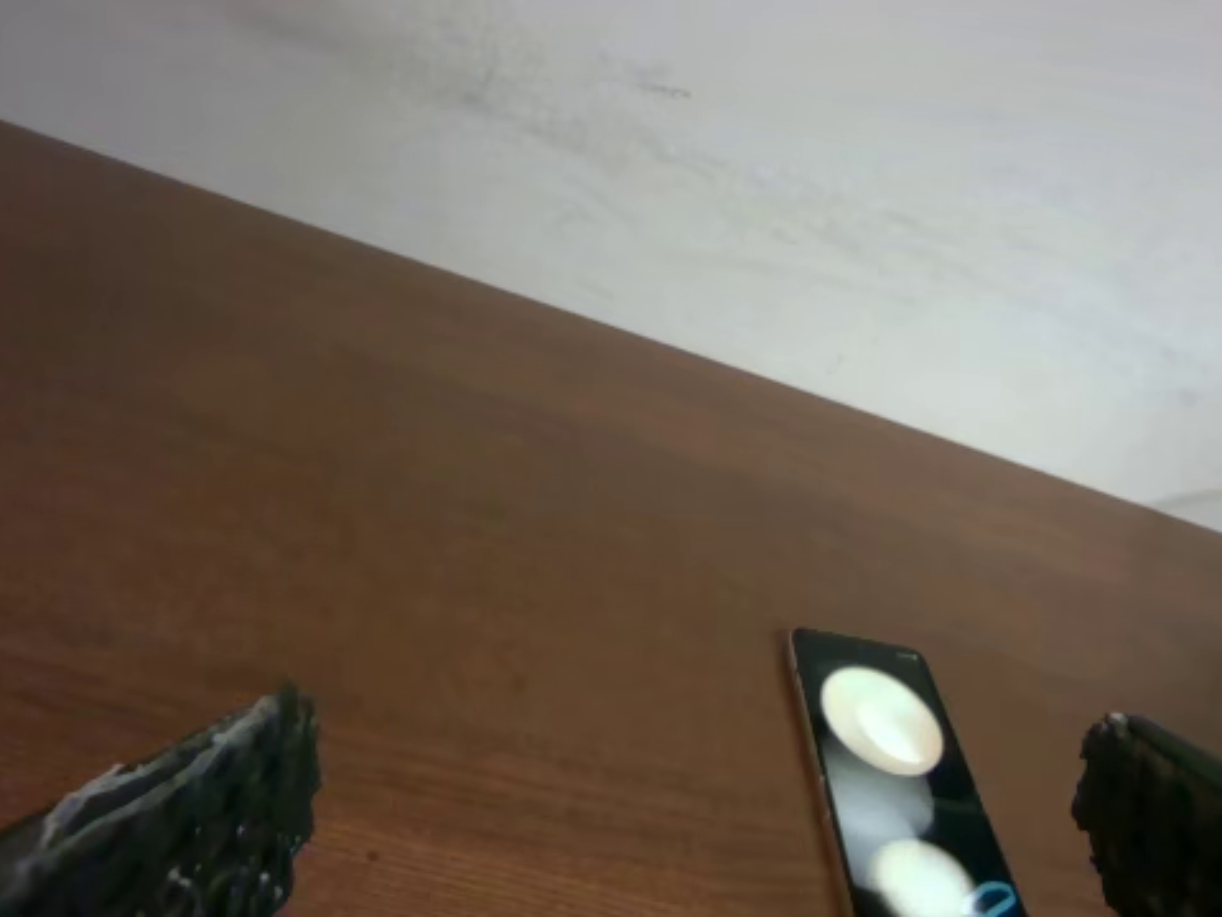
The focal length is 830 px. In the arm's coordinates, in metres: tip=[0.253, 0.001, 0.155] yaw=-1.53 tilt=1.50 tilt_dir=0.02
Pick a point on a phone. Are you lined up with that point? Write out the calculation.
Phone: pixel (922, 857)
Going straight down, the gripper lands: below the image
Offset right in the image ≈ 0.136 m
Offset up in the image ≈ 0.122 m
Image right, in the arm's axes = (cos(yaw), sin(yaw)) = (cos(-1.53), sin(-1.53)) = (0.041, -0.999)
Image up, in the arm's axes = (-sin(yaw), cos(yaw)) = (0.999, 0.041)
Move = offset right * image right + offset up * image up = 0.136 * (0.041, -0.999) + 0.122 * (0.999, 0.041) = (0.127, -0.131) m
Target = tip + move = (0.253, 0.001) + (0.127, -0.131) = (0.380, -0.130) m
Distance to move = sqrt(0.127^2 + (-0.131)^2) = 0.182 m
Lined up (within 0.02 m)? 0.182 >= 0.02, so no
